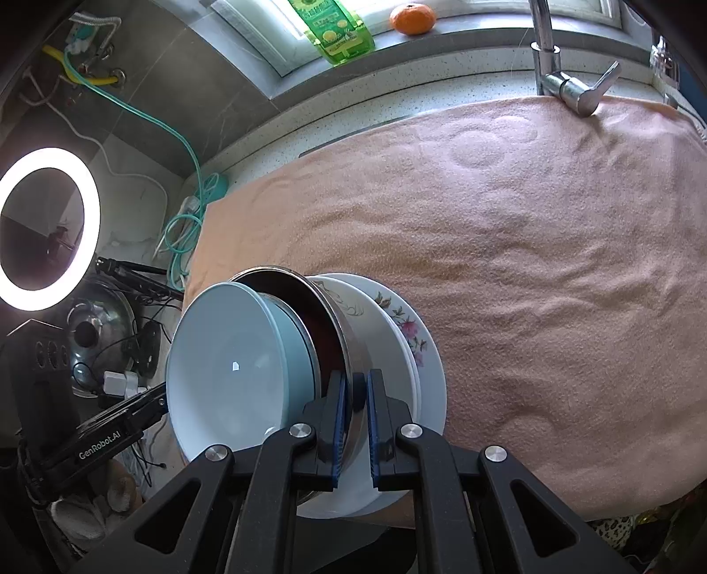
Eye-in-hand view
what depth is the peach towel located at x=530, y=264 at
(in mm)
roughly 180 mm
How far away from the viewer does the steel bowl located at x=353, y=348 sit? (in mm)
roughly 126 mm
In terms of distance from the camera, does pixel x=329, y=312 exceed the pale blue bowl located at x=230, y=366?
no
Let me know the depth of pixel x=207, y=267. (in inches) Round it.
roughly 15 in
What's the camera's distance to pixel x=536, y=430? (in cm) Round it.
roughly 15 cm
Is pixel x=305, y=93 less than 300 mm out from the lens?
no
